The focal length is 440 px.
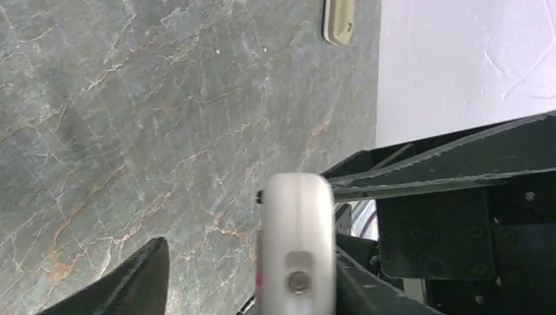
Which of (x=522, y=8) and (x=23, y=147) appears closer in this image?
(x=23, y=147)

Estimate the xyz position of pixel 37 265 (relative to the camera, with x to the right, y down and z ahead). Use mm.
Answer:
(-114, 51, 195)

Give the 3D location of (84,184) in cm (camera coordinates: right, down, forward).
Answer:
(-9.9, 1.4, 21.6)

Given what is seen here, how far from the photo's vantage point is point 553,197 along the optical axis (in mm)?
172

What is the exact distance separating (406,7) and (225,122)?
1.648ft

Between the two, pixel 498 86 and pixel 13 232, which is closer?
pixel 13 232

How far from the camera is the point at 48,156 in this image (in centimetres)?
19.6

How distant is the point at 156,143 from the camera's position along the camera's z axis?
0.864 ft

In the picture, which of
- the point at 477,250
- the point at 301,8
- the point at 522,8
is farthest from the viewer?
the point at 522,8

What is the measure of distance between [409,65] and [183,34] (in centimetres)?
54.7

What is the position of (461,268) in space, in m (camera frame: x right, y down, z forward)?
(0.074, 0.045, 0.181)

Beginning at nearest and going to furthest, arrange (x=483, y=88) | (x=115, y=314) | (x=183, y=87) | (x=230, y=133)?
(x=115, y=314) → (x=183, y=87) → (x=230, y=133) → (x=483, y=88)

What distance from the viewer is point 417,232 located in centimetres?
19.3

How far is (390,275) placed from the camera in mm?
200

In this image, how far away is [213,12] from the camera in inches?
12.02

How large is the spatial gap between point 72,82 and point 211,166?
132 millimetres

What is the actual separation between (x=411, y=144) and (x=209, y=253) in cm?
19.1

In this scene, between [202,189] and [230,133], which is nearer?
[202,189]

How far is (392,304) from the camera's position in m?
0.090

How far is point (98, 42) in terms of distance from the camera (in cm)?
21.7

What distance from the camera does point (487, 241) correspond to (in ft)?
0.578

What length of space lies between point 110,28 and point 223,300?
0.754 ft

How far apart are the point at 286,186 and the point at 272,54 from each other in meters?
0.302
